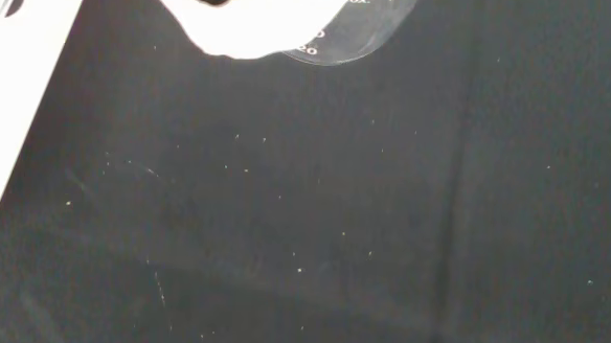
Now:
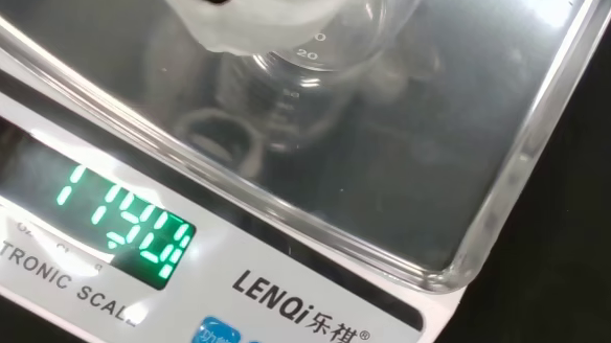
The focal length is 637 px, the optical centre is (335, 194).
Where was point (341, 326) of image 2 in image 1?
out of view
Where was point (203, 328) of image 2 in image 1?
out of view
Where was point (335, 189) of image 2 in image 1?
out of view
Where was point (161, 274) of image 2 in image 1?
out of view
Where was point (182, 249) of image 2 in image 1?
out of view
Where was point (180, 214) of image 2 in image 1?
out of view
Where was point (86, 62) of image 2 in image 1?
out of view
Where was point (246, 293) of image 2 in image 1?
out of view
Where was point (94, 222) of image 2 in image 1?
out of view
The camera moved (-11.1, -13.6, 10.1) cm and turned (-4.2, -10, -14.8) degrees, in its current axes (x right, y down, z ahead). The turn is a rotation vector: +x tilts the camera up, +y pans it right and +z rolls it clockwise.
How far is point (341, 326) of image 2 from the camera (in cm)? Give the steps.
In image 1: out of view, so can't triangulate
Depth ≈ 20.4 cm
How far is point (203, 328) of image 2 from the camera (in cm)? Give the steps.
In image 1: out of view, so can't triangulate
Depth ≈ 20.7 cm
